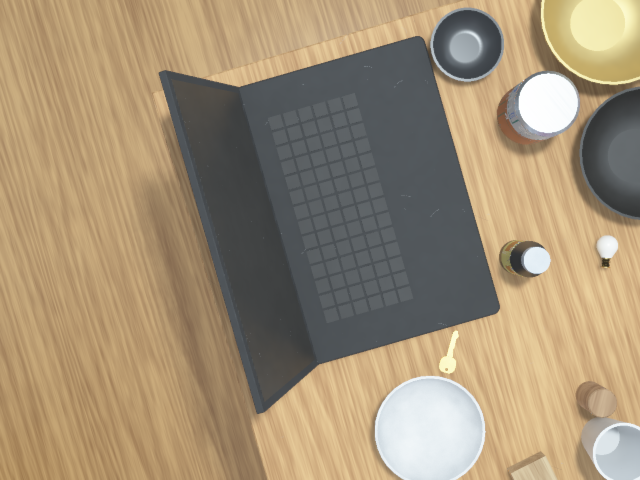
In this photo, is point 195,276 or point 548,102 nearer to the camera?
point 548,102

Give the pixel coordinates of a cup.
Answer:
[613, 448]

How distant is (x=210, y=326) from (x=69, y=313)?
0.309 m

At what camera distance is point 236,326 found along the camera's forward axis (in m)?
0.906

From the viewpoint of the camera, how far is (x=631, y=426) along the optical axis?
3.433 ft

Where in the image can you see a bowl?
(430, 429)

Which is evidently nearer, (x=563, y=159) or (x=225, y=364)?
(x=563, y=159)

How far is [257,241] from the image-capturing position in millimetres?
1024

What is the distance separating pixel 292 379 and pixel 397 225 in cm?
23.8

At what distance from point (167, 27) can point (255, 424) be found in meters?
1.115

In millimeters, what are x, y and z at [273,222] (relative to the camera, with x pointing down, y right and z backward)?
(-21, -56, -1098)

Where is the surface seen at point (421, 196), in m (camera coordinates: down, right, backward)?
(-0.054, 0.125, -1.114)

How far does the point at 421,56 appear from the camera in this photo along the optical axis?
1.111 meters

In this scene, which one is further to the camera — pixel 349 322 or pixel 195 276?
pixel 195 276

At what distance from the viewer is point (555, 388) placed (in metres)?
1.130

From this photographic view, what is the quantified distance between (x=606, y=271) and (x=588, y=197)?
9.5 cm

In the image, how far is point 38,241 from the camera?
197.4cm

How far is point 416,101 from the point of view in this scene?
1112mm

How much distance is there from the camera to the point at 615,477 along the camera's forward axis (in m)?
1.057
